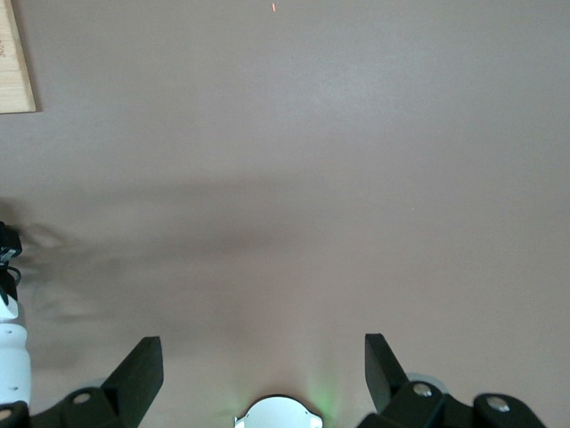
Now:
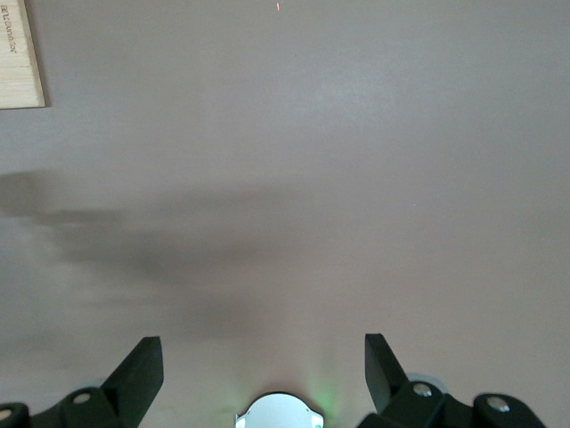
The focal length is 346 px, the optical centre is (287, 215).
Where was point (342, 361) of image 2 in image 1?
[341, 363]
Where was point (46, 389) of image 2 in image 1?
[45, 394]
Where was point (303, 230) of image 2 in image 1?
[301, 234]
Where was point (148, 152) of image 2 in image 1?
[142, 157]
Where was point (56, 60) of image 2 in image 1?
[46, 63]
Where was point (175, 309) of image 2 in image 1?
[173, 314]
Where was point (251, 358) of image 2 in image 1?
[250, 362]
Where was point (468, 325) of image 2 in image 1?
[467, 326]
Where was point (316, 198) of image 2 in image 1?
[314, 202]
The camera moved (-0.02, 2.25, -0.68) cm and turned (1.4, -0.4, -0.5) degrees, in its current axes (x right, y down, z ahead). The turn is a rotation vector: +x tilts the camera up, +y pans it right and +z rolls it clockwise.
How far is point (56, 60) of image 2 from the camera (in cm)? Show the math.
Match in image 1: (46, 63)
Lens distortion: small
With the camera's turn undone = (46, 63) rotated by (-1.4, 0.4, 0.5) degrees = (53, 72)
Disparity in y = 72 - 60 = 12 px
Pixels from centre = 72 - 215 = -143 px
Depth = (focal length · move down - pixels from centre · move ahead) / disparity = (346 · 2.25 - (-143) · (-0.68)) / 12 = (778.5 - 97.24) / 12 = 681.26 / 12 = 56.8 cm
